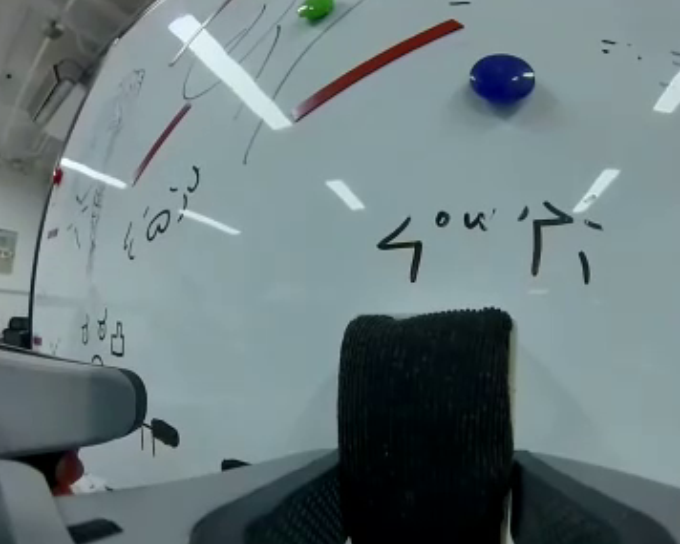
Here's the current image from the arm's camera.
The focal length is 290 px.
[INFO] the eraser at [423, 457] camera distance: 0.077 meters
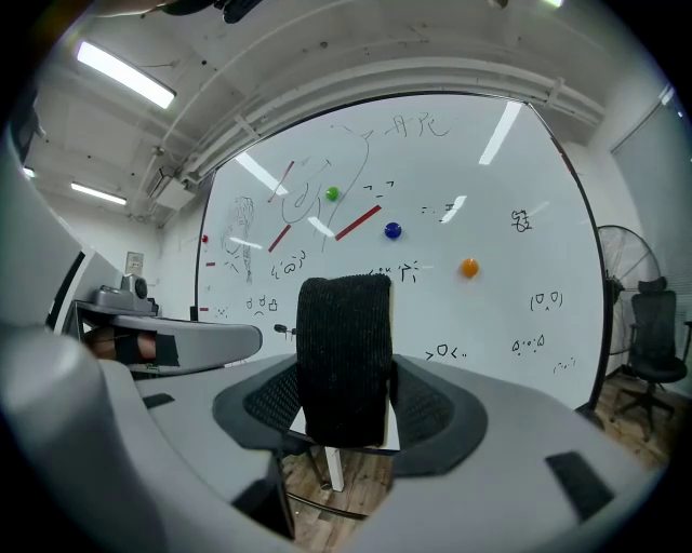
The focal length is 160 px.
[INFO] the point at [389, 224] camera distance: 0.279 meters
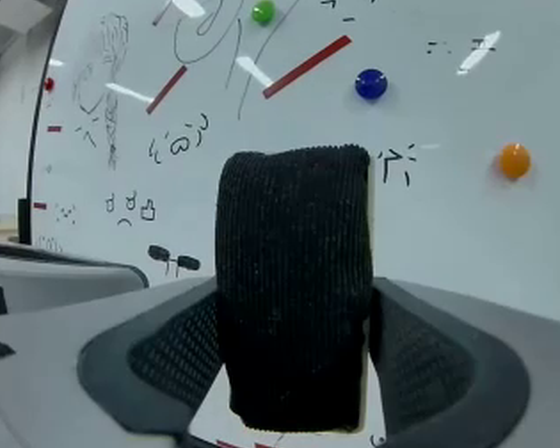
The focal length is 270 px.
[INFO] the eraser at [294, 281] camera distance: 0.098 meters
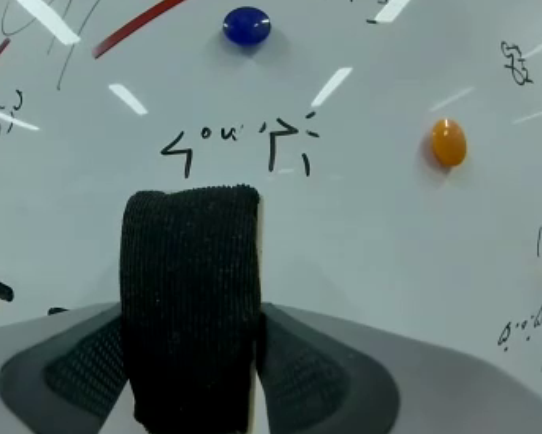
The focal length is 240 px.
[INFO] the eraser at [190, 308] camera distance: 0.087 meters
